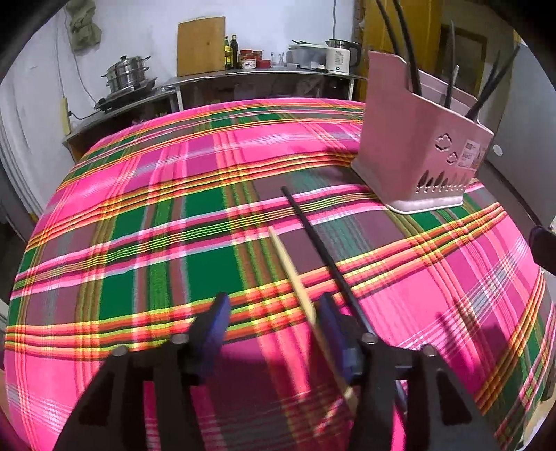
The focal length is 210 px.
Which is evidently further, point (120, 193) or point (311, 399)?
point (120, 193)

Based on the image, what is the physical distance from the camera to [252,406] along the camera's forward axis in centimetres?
8.8

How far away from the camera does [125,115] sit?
0.834 metres

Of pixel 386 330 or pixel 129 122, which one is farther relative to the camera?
pixel 129 122

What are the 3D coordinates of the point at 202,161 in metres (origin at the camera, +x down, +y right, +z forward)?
(-0.095, -0.086, 0.228)

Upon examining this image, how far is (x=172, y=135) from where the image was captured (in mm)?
294

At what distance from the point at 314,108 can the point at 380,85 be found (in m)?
0.302

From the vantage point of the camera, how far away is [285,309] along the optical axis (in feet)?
0.408

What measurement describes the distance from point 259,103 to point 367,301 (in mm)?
466

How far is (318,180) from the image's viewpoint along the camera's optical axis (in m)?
0.203

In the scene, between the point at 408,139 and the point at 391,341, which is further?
the point at 408,139

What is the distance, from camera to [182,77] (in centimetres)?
94.4

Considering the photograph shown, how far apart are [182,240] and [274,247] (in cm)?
7.2

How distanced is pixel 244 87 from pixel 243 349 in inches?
60.44

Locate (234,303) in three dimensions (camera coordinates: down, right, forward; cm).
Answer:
(3.7, -2.6, 12.7)

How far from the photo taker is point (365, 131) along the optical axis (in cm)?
19.2

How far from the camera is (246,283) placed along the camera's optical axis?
135 mm

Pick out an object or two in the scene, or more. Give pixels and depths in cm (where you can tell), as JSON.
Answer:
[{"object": "plaid tablecloth", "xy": [138, 207], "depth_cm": 18.1}, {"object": "black chopstick", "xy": [312, 239], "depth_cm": 15.7}, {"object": "steamer pot", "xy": [127, 74]}, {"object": "blurred pale wooden chopstick", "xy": [292, 271], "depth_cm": 14.1}, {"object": "steel counter", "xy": [255, 71], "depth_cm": 88.6}, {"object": "pink utensil basket", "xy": [410, 156], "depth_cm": 14.2}]
